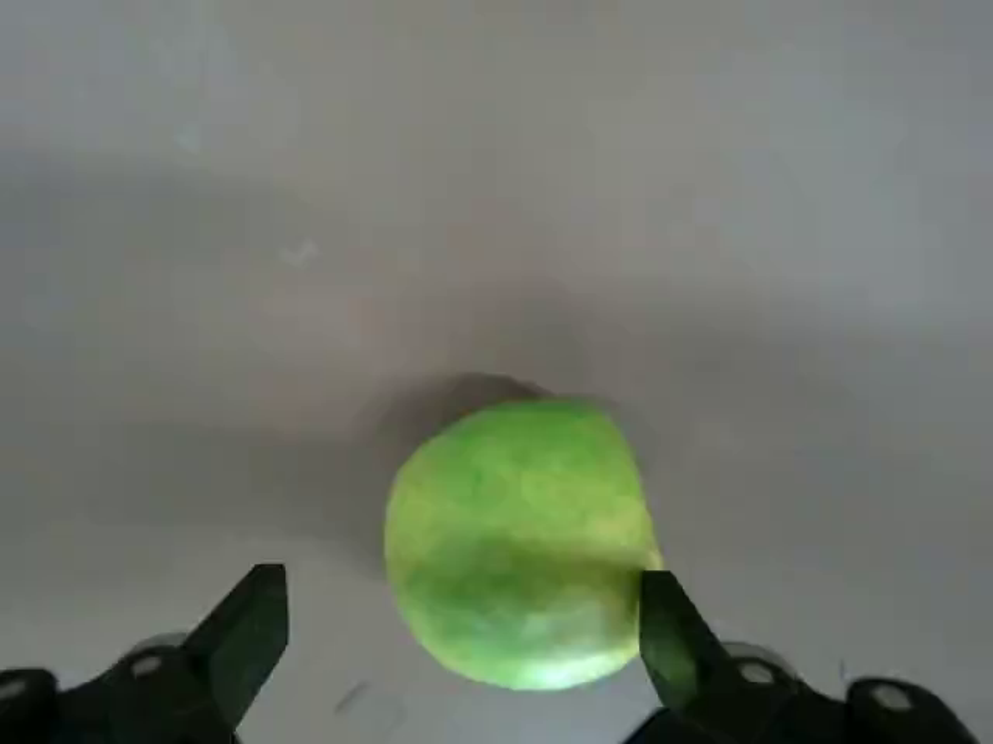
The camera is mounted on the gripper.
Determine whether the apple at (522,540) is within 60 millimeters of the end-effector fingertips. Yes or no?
Yes

